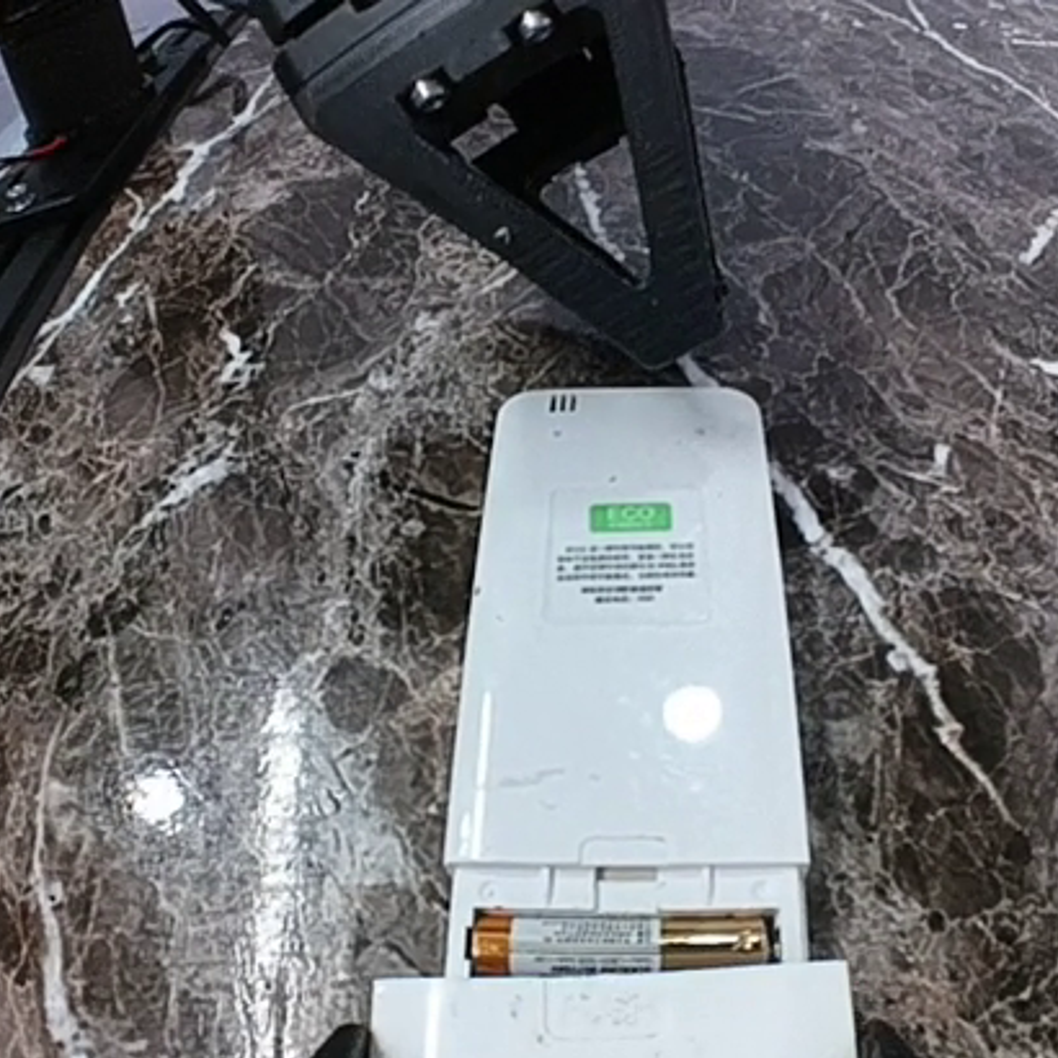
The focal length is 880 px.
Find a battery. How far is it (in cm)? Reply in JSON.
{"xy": [509, 943], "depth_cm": 12.0}
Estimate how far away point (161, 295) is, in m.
0.246
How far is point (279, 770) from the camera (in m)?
0.153
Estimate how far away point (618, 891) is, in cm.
12.3
